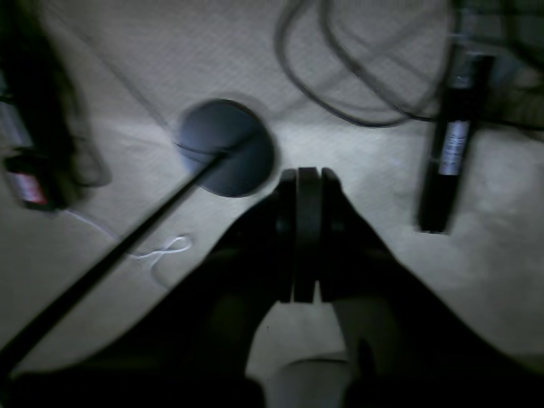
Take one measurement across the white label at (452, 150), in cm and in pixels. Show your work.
Physical span ≈ 11.4 cm
Endpoints: (447, 175), (459, 121)
Span in the image = √((459 - 447)² + (175 - 121)²) = 55 px
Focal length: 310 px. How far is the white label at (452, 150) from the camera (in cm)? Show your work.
Distance = focal length · physical span / span in the image = 310 · 11.4 / 55 = 64.3 cm
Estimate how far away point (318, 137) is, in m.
0.700
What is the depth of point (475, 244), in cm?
75.6
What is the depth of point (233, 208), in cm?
86.8
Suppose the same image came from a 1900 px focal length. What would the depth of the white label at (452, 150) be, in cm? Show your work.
Distance = focal length · physical span / span in the image = 1900 · 11.4 / 55 = 393.8 cm
